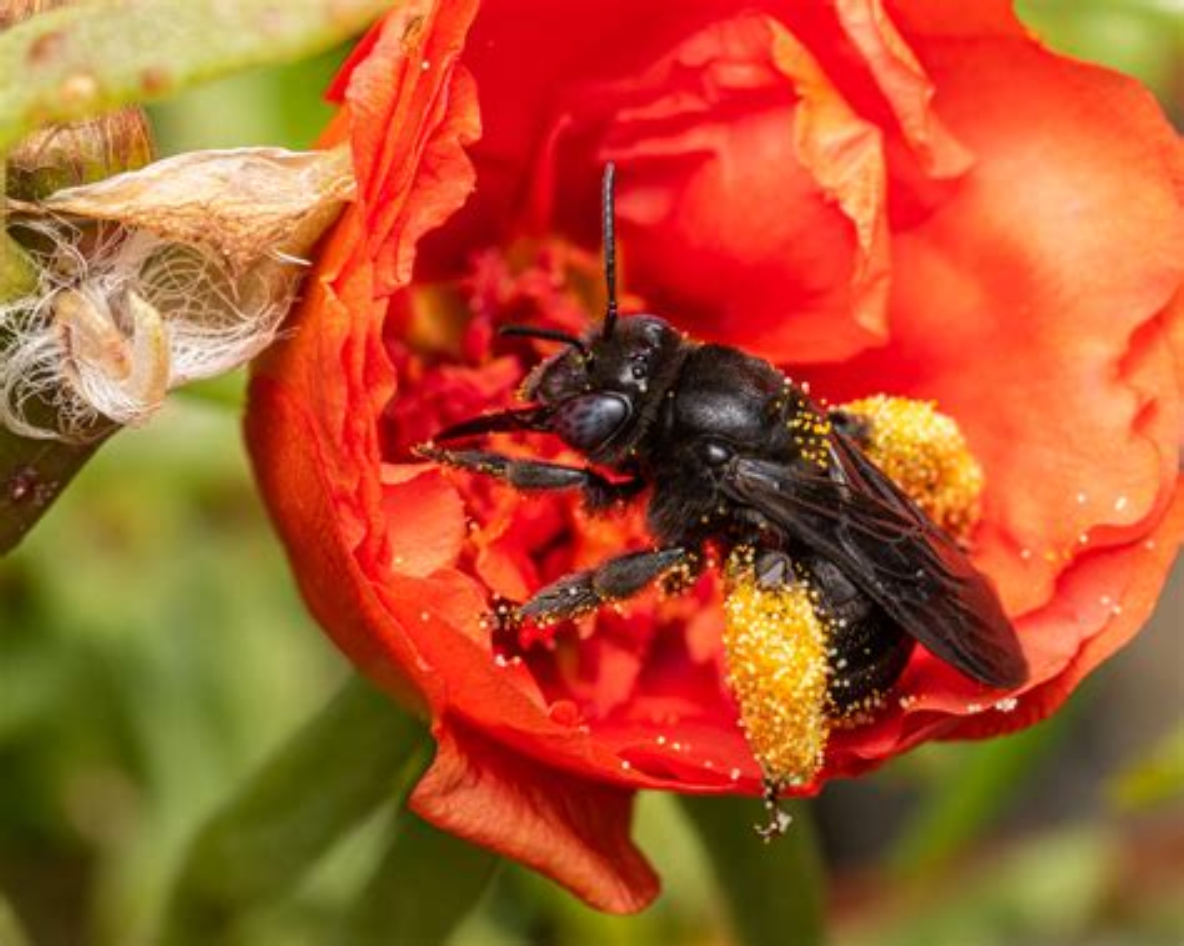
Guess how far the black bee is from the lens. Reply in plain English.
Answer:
7.3 cm, roughly.
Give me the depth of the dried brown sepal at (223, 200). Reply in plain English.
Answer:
Approximately 6.9 cm.
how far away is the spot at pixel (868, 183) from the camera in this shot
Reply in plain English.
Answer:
Close to 7.5 cm.
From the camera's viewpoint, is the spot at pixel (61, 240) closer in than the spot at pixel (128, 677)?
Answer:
Yes
